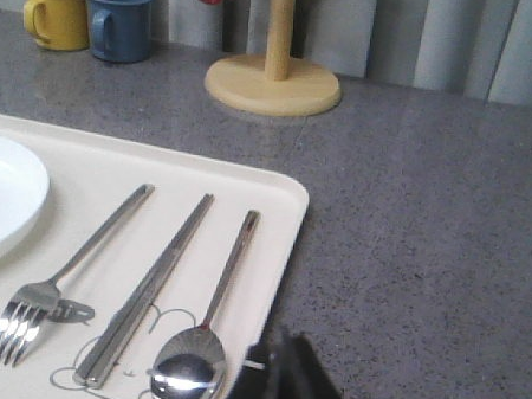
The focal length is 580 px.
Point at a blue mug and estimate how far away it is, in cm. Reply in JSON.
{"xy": [117, 6], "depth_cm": 61.6}
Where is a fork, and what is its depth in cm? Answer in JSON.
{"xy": [18, 326], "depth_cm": 31.4}
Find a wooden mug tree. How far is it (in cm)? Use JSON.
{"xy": [272, 83], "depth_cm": 62.1}
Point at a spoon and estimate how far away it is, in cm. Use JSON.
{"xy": [188, 371], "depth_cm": 29.9}
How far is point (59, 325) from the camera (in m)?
0.326
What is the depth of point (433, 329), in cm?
35.4
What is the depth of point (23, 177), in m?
0.423
